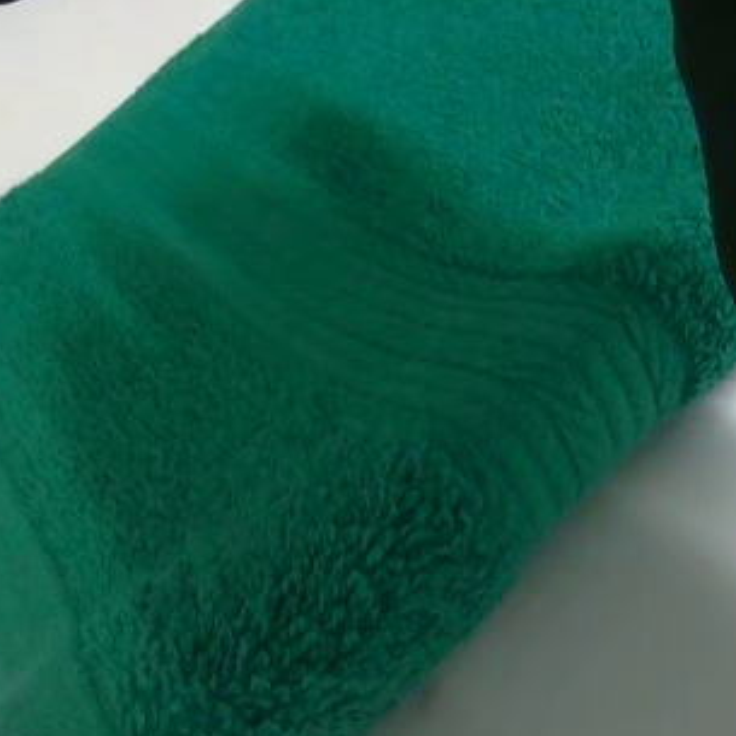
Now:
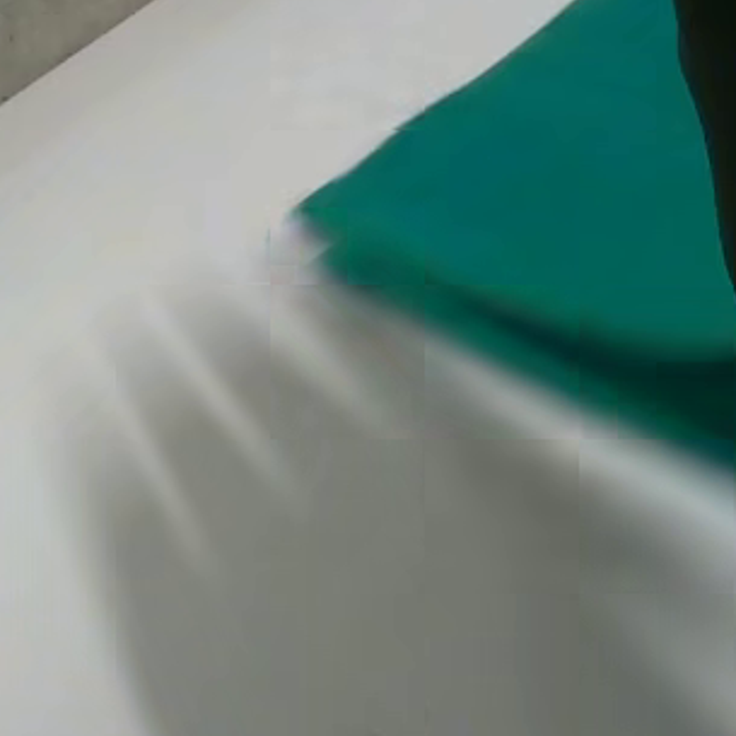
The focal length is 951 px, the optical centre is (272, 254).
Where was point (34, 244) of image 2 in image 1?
out of view
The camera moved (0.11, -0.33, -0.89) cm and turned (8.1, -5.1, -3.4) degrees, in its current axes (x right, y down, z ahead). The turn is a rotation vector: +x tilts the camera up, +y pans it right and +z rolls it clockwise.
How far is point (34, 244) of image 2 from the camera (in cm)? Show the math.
Match in image 1: out of view, so can't triangulate
Estimated depth ≈ 41.2 cm
